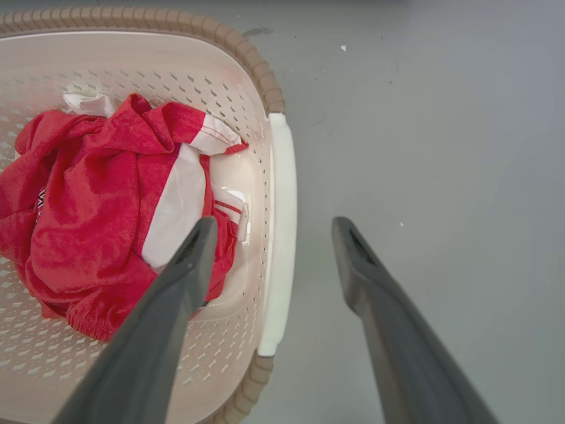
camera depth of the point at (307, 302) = 309 mm
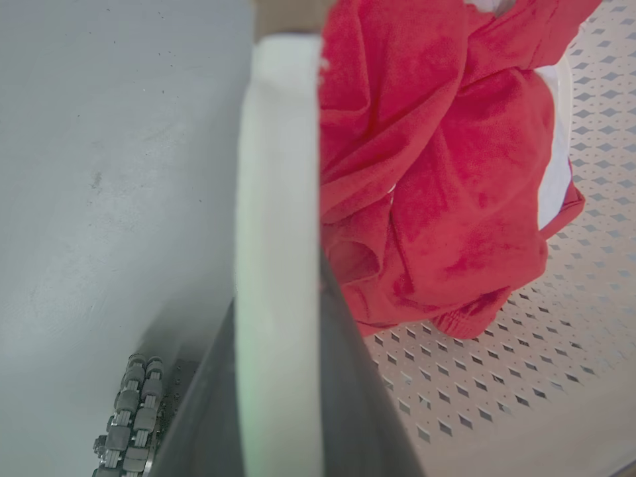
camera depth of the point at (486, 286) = 206 mm
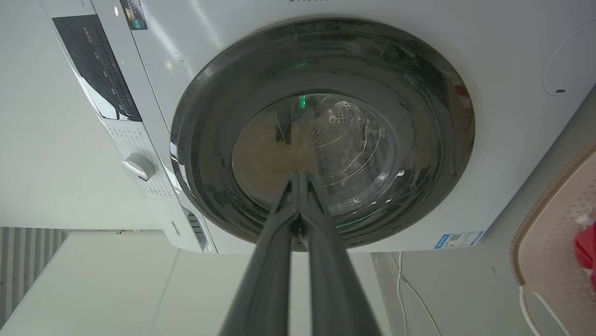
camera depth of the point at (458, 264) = 727 mm
